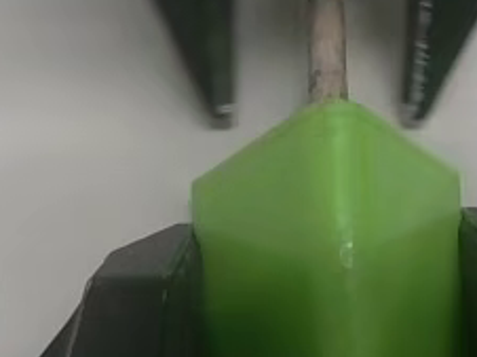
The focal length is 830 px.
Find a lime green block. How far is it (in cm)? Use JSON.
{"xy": [323, 267], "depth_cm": 7.9}
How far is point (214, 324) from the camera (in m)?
0.090
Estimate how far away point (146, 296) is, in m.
0.077
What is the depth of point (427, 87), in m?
0.101
